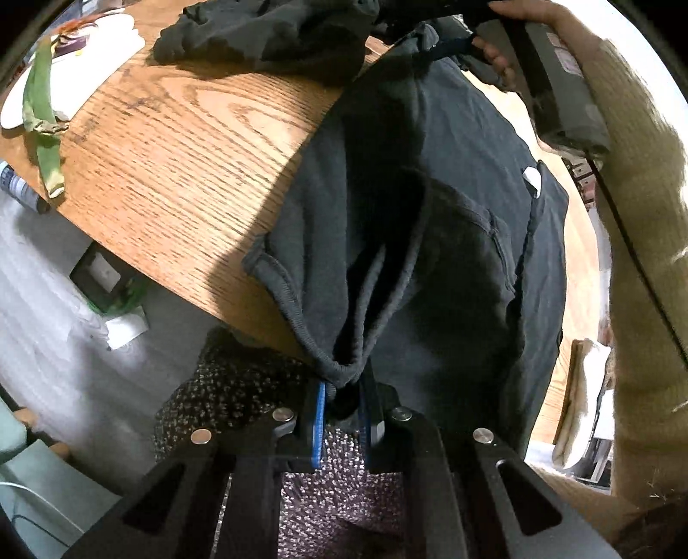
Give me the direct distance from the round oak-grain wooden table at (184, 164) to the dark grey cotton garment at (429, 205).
They're about 14.0 centimetres apart.

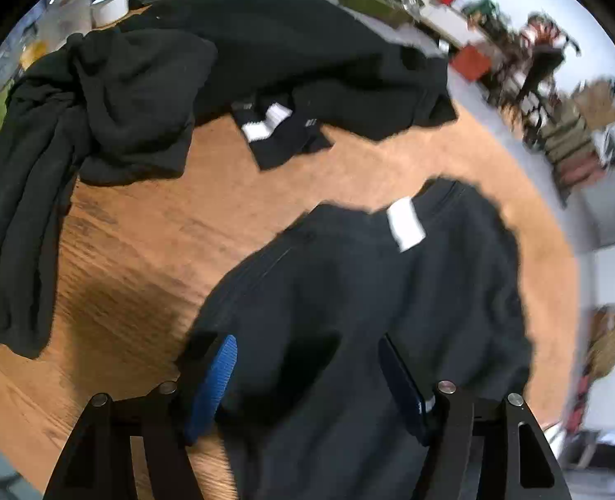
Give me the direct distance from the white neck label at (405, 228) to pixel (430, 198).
They're about 4.7 centimetres apart.

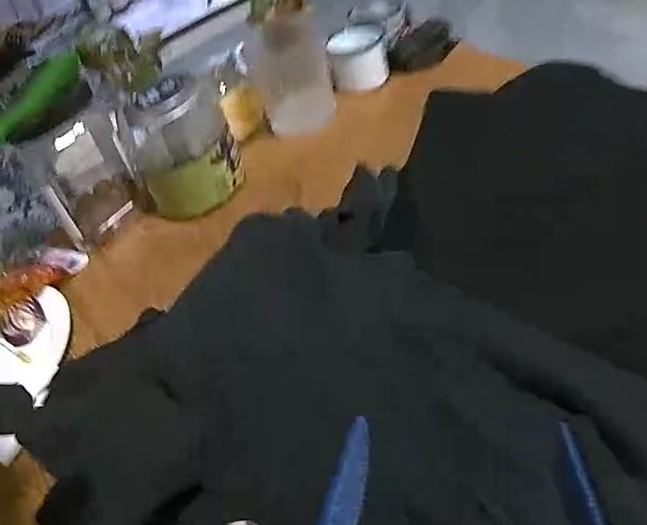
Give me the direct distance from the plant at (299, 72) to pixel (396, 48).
They're about 13.2 centimetres apart.

